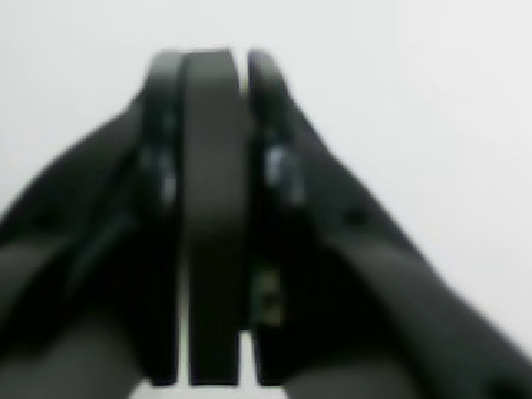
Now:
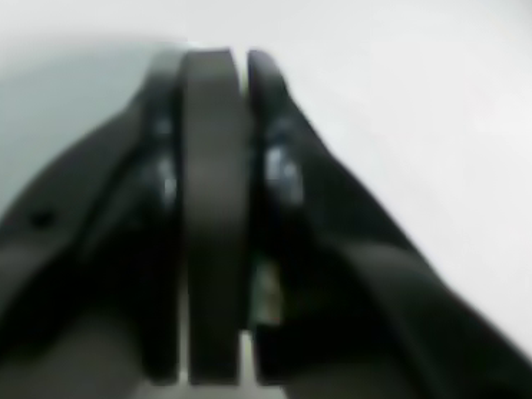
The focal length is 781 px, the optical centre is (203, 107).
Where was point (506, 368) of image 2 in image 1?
on the gripper
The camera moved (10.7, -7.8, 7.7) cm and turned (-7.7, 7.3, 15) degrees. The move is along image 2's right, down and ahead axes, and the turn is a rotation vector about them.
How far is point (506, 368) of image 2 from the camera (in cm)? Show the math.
Same point in image 1: it moves with the camera, so can't triangulate
Estimated depth ≈ 6.5 cm
